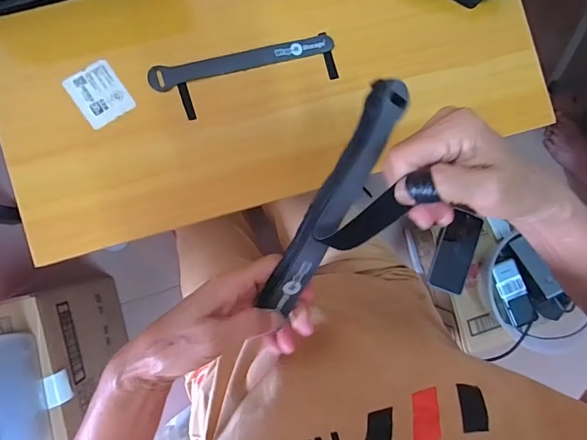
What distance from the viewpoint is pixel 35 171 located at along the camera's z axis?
41.1 centimetres

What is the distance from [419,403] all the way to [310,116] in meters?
0.306

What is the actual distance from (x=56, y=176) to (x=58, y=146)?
30 millimetres

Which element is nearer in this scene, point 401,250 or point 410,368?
point 410,368

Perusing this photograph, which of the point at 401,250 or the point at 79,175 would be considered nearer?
the point at 79,175

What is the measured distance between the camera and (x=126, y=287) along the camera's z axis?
3.104 ft

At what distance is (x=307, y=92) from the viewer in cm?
43.0

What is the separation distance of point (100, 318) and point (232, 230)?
1.490 feet

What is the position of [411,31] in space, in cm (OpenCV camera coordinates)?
(14.1, -22.4, 45.1)

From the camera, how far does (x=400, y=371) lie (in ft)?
0.844

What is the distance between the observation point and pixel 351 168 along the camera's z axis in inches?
9.86

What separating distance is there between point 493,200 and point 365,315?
183 mm

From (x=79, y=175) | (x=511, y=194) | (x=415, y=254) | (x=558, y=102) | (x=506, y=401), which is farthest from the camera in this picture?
(x=558, y=102)

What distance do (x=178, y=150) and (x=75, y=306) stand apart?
0.514m

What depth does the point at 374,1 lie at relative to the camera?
1.449 ft

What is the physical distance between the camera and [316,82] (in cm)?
43.1

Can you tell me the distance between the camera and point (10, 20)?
41.9 centimetres

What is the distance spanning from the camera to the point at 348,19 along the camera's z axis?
0.436 meters

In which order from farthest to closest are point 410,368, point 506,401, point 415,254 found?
point 415,254 → point 410,368 → point 506,401

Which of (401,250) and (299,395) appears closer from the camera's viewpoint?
(299,395)

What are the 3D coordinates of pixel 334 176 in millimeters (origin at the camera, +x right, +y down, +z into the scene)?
(28, -29, 257)

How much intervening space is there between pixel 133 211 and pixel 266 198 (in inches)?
5.54

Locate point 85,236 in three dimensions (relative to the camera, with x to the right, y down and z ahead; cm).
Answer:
(-21.3, 1.7, 42.3)
